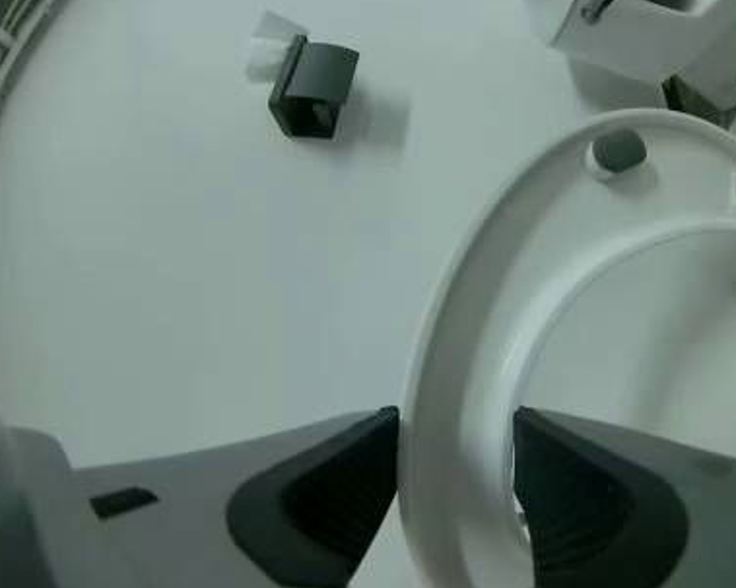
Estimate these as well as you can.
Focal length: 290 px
How much farther the surface at (245, 51) is than the surface at (614, 37) from the camera: 29 cm.
The distance between the lens and the surface at (369, 127) is 56 cm.
The surface at (336, 272) sits 55 cm from the camera.
By my estimate, the surface at (422, 257) is 54 cm from the camera.
The image puts the surface at (659, 103) at a depth of 47 cm.
From the surface at (245, 51) to the surface at (336, 272) it is 60 cm.
The distance from the camera to the surface at (381, 132) is 56 cm.
